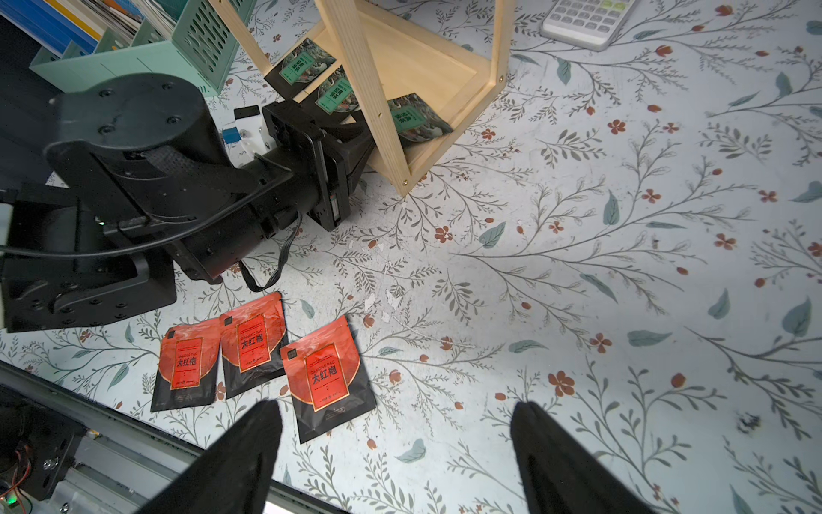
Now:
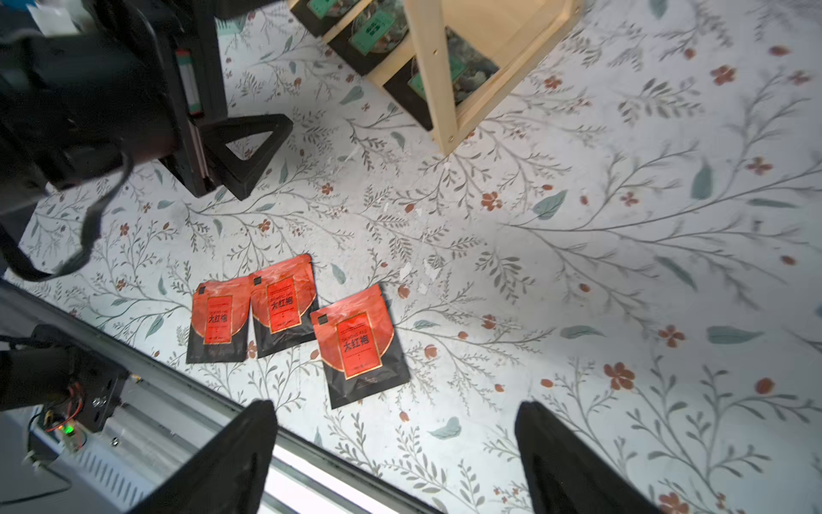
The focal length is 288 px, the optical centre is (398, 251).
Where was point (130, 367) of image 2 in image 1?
[88, 422]
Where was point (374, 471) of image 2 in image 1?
[344, 505]
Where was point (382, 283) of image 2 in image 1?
[348, 314]
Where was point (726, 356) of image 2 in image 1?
[645, 356]
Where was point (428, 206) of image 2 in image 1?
[388, 241]
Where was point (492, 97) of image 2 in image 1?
[439, 147]
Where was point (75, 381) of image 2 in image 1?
[25, 443]
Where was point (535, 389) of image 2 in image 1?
[490, 404]
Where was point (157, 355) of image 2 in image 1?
[119, 406]
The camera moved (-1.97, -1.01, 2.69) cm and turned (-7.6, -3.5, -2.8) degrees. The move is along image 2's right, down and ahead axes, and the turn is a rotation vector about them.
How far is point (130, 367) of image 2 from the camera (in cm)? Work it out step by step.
In image 1: (88, 422)
Lens distortion: small, but non-square pixels can throw off triangulation
Depth ≈ 35.8 cm
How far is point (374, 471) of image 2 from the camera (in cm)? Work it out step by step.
In image 1: (344, 505)
Lens distortion: small, but non-square pixels can throw off triangulation
Depth ≈ 25.3 cm
